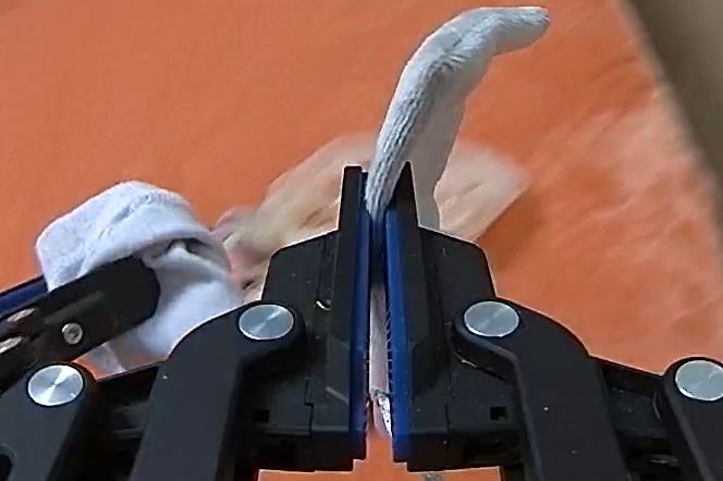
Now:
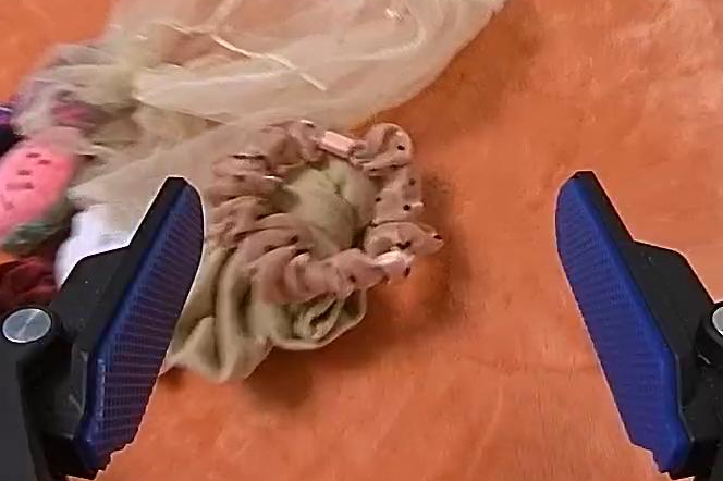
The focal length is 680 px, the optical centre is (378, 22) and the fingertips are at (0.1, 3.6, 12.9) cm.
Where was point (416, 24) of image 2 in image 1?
[462, 209]
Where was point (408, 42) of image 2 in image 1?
[455, 220]
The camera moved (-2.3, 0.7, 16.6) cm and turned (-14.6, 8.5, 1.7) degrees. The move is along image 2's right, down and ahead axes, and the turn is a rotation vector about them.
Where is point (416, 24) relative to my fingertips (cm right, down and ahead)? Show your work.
Same point in image 1: (462, 209)
Lens distortion: small
Corrected for the turn = (462, 209) rotated by (14.6, -8.5, -1.7) degrees = (362, 29)
Parallax in x = 362 - 416 = -54 px
Pixels from centre = 362 - 378 = -16 px
Depth = (focal length × move right - pixels from centre × move ahead) / parallax = (680 × (-2.3) - (-16) × 16.6) / (-54) = (-1564 - (-265.6)) / (-54) = -1298.4 / (-54) = 24.0 cm
Right of the camera = (x - centre x) × depth / focal length = (416 - 378) × 24.0 / 680 = 1.3 cm
Down from the camera = (y - centre y) × depth / focal length = (24 - 22) × 24.0 / 680 = 0.1 cm
Offset = (right, down, depth) - fingertips = (1.3, 0.1, 24.0) - (0.1, 3.6, 12.9) = (1.2, -3.5, 11.1) cm
Would closing now pinch that exact spot? no
